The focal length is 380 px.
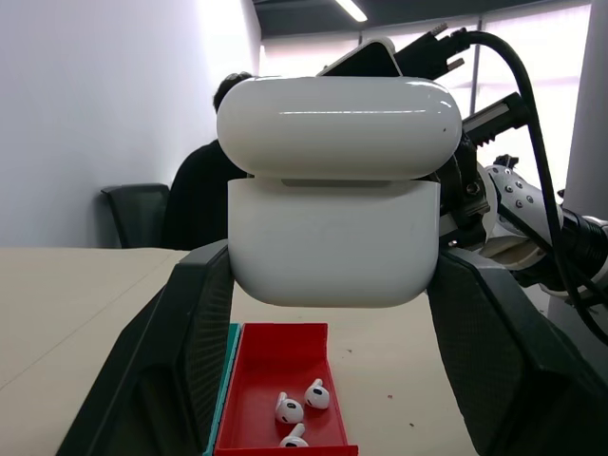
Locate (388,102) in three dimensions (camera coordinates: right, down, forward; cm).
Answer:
(1.7, -2.5, 7.4)

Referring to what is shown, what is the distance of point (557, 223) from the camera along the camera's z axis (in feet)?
0.650

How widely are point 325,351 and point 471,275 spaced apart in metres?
0.275

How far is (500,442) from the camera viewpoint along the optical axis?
6.7cm

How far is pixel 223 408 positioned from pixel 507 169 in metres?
0.256

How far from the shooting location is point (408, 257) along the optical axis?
8.5 centimetres

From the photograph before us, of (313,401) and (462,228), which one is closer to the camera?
(462,228)

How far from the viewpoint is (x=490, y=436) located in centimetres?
6.8

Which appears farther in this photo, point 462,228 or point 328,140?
point 462,228

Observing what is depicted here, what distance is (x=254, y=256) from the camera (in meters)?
0.088

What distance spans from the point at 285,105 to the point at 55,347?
391 millimetres

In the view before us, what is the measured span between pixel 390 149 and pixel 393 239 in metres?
0.021

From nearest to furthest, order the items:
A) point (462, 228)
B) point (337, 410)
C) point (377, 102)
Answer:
point (377, 102) → point (462, 228) → point (337, 410)

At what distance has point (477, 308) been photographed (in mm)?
72

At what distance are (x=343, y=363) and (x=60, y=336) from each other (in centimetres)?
28.5

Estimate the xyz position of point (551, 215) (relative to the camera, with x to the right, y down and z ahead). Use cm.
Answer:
(12.9, -0.8, 19.2)

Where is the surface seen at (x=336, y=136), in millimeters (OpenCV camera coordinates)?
(7, -19, 74)

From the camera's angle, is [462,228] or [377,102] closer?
[377,102]

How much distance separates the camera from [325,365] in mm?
323

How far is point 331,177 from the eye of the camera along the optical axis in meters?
0.081

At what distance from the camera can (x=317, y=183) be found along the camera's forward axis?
0.086 metres

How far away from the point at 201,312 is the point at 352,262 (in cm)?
3.5

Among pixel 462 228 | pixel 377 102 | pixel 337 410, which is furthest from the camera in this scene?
pixel 337 410
